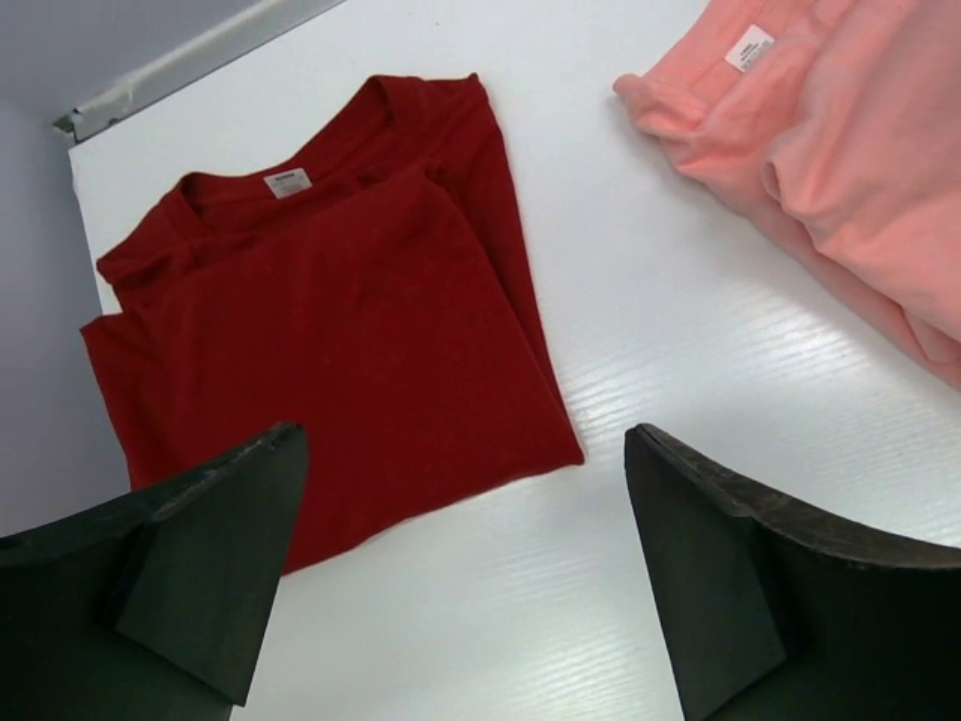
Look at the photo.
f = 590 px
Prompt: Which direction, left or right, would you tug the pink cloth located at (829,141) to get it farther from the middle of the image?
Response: right

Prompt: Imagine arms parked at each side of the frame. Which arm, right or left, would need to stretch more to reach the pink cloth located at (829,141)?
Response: left

